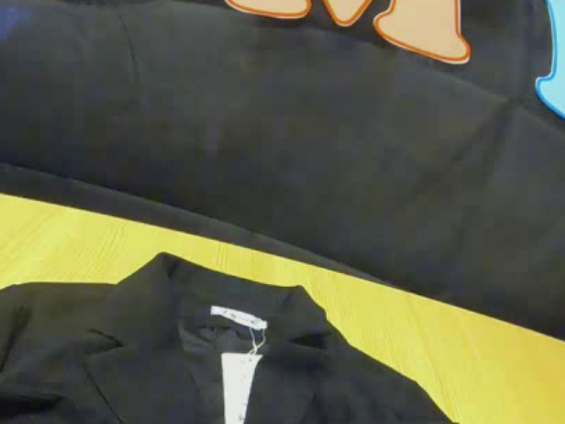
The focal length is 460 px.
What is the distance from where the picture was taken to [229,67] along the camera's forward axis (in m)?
0.654

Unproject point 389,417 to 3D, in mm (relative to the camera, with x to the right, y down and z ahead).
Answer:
(104, 177, 344)

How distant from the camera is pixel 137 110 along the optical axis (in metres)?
0.676

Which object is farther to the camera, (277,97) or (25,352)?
(277,97)

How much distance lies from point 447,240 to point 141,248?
47.6 centimetres

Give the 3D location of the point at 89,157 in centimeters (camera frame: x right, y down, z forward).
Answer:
(-30.2, -11.0, 69.8)

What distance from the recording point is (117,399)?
274 mm

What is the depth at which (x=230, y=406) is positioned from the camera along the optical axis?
0.312 metres

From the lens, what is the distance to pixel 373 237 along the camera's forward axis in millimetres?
719

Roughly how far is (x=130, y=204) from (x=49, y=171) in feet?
0.519

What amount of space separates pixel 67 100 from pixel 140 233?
1.012 feet

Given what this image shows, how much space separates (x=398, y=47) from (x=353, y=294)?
404 mm

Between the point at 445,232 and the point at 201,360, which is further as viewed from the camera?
the point at 445,232

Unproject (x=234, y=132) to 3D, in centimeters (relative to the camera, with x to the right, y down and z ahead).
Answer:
(-6.3, -13.4, 68.3)

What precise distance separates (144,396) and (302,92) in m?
0.526

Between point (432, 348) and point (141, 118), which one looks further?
point (141, 118)

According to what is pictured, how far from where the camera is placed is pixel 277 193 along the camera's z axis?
0.709m

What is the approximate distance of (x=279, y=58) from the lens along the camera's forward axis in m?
0.647

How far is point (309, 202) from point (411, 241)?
6.96 inches

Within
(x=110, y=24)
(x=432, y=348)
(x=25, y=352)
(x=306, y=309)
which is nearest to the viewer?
(x=25, y=352)

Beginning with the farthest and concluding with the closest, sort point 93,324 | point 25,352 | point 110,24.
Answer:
point 110,24
point 93,324
point 25,352

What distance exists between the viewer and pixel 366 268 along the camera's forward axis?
73.4 centimetres

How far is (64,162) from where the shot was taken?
27.58 inches
